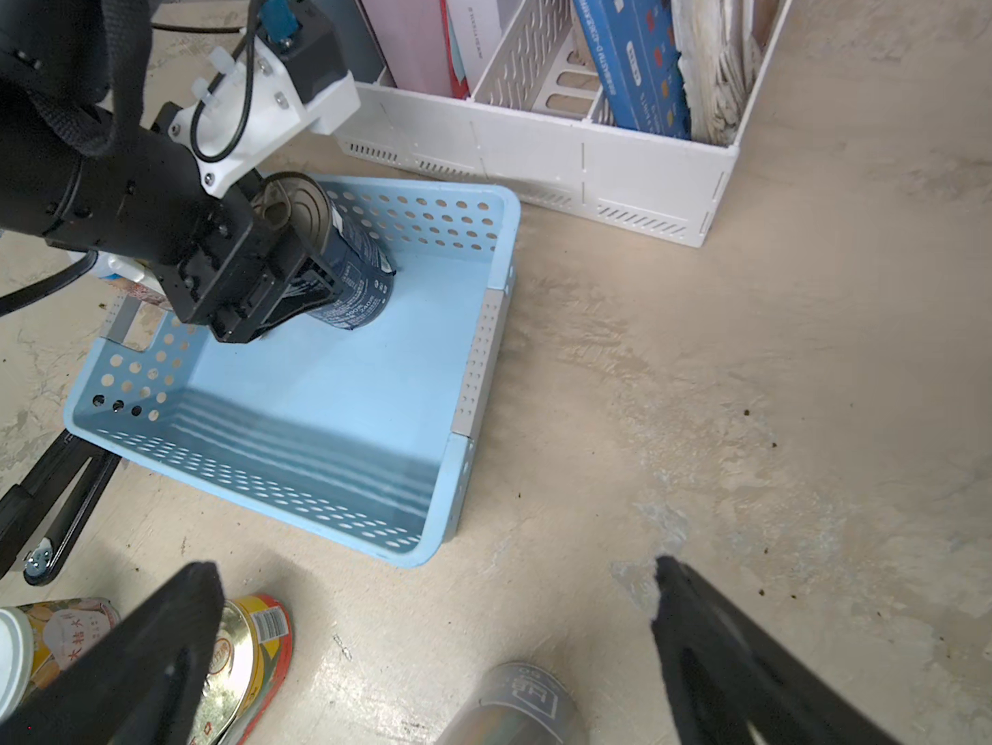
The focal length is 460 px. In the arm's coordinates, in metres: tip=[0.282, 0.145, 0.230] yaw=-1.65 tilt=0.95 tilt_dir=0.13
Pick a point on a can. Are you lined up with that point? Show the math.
Can: pixel (362, 255)
Going straight down, the gripper lands at: (533, 580)
Gap right in the picture ≈ -0.100 m
Gap up in the picture ≈ 0.199 m
Picture right, in the arm's axes = (cos(yaw), sin(yaw)) = (cos(-1.65), sin(-1.65)) = (-0.079, -0.997)
Picture up, in the arm's axes = (-sin(yaw), cos(yaw)) = (0.997, -0.079)
Move = gap right × picture right + gap up × picture up = -0.100 × (-0.079, -0.997) + 0.199 × (0.997, -0.079) = (0.206, 0.084) m
Goal = tip + move = (0.282, 0.145) + (0.206, 0.084) = (0.488, 0.229) m
Length of the move = √(0.206² + 0.084²) = 0.222 m
Lined up (within 0.02 m)? 0.222 ≥ 0.02, so no
